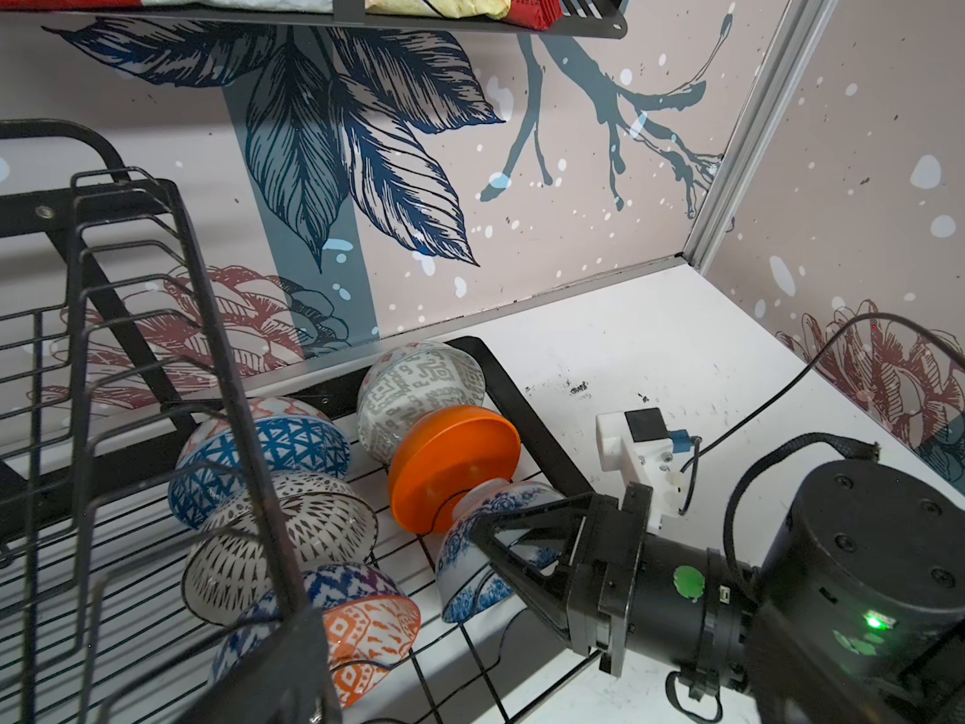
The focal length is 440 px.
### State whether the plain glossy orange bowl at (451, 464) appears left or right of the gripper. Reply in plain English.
Aligning the TCP with the plain glossy orange bowl at (451, 464) requires a shift to the left.

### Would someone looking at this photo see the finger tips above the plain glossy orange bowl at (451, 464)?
No.

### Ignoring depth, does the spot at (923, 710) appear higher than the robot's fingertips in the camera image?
No.

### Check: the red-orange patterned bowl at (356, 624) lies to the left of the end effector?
yes

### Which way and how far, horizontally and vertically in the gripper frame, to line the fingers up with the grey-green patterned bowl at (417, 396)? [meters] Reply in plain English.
The alignment correction needed for the grey-green patterned bowl at (417, 396) in the tool frame is 0.112 meters to the left and 0.120 meters down.

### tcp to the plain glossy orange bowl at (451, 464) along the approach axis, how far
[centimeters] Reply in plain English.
Looking down the gripper's axis, the fingertips are behind the plain glossy orange bowl at (451, 464) by 22.9 centimeters.

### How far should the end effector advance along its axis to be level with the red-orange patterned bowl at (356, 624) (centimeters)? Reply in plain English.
The gripper's remaining advance to be level with the red-orange patterned bowl at (356, 624) is 9.7 centimeters.

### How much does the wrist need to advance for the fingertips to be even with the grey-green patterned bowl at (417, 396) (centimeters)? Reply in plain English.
The approach depth from the fingertips to the grey-green patterned bowl at (417, 396) is about 31.4 centimeters.

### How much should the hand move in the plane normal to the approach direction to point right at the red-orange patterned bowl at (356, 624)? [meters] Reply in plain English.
The in-plane displacement from the gripper axis to the red-orange patterned bowl at (356, 624) amounts to 0.098 meters to the left and 0.137 meters down.

